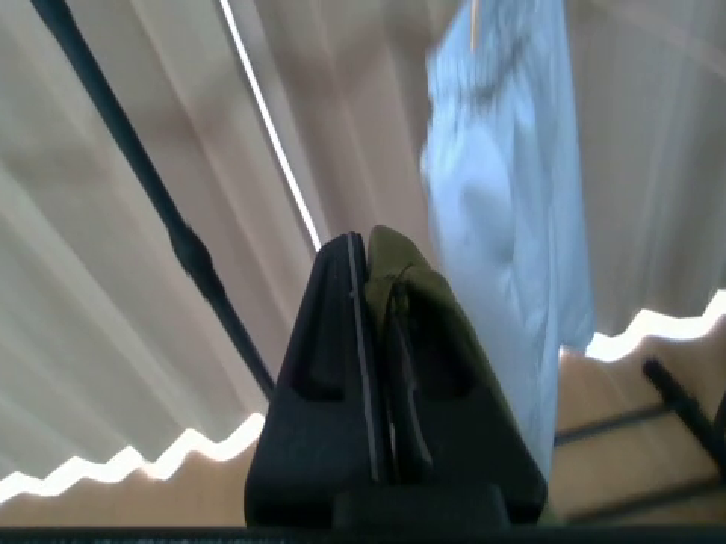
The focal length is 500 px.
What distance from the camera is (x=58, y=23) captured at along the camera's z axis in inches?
13.91

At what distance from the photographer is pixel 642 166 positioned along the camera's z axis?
80.6 cm

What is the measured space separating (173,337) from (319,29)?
61.0cm

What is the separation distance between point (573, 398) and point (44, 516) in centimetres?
133.7

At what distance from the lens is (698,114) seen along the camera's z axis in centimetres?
75.8

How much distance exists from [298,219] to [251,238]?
84mm

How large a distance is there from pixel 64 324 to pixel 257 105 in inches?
21.45

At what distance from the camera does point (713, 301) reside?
1.035 meters

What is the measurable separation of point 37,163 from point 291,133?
14.05 inches

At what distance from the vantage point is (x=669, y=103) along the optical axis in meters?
0.741

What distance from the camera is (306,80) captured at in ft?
2.045

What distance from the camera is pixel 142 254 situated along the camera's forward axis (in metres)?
0.761

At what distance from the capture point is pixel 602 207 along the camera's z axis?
33.37 inches

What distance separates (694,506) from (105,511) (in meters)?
1.277

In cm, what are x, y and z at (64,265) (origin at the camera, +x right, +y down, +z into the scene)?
(-48.2, -1.1, 74.8)

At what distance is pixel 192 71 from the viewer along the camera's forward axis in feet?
1.950

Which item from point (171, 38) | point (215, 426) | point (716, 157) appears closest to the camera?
point (171, 38)

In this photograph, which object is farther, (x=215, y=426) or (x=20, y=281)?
(x=215, y=426)

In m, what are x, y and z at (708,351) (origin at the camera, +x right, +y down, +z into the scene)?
(0.752, 0.174, 1.112)

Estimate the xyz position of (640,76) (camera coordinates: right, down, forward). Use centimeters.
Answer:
(38.7, -27.5, 70.7)

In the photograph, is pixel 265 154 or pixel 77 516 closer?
pixel 265 154

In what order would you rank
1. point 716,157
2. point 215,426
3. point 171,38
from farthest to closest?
point 215,426 > point 716,157 > point 171,38

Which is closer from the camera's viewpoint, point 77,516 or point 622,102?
point 622,102
